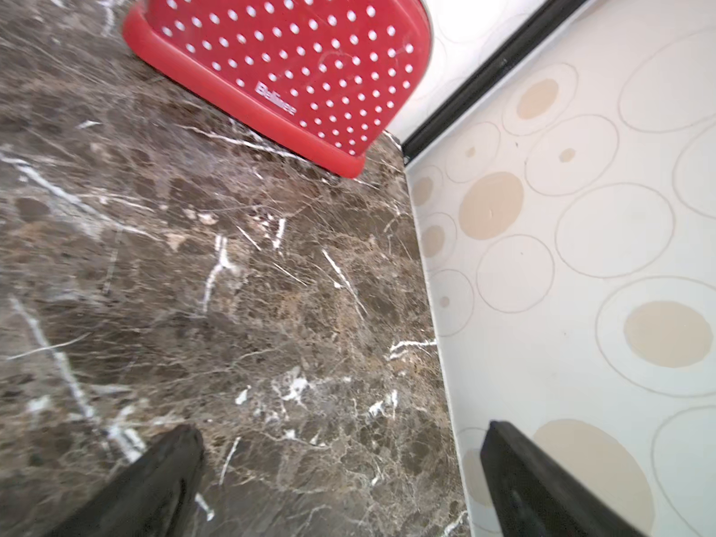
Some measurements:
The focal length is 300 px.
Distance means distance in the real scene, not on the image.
The spot at x=500, y=177 and the spot at x=328, y=454 are forty-three centimetres apart.
The distance from the camera to the spot at x=682, y=43 exceeds that to the spot at x=39, y=502 by twenty centimetres.
The distance from the camera to the spot at x=500, y=177 is forty-eight centimetres.
The additional distance from the camera to the spot at x=44, y=70, beyond the spot at x=102, y=333, is four centimetres.
The scene depth at the spot at x=171, y=206 is twenty-five centimetres.
The estimated depth of the spot at x=328, y=454 from the camera is twenty-five centimetres.
